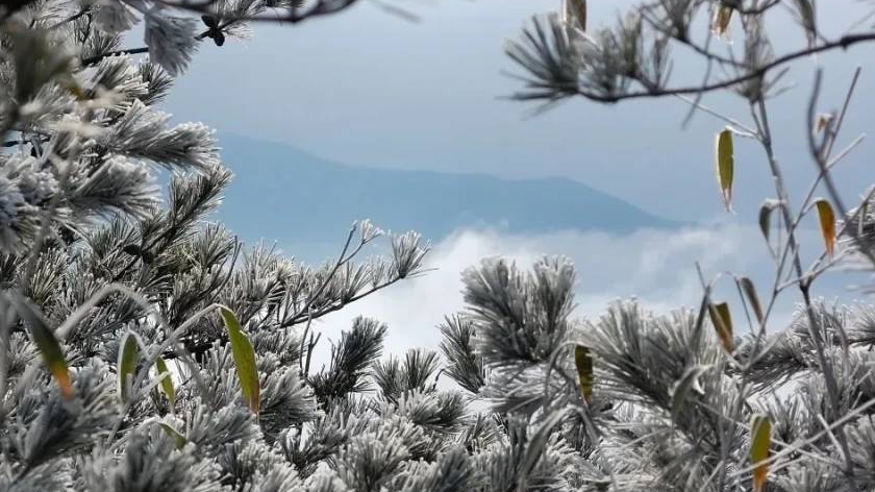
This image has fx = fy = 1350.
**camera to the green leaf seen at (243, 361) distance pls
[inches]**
44.8 in

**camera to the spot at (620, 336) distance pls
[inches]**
39.0 in

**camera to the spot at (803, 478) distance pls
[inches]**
44.7 in

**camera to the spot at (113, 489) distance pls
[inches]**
34.3 in

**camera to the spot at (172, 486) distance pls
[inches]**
34.7 in

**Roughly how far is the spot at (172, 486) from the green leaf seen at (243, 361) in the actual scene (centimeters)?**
26.6 cm

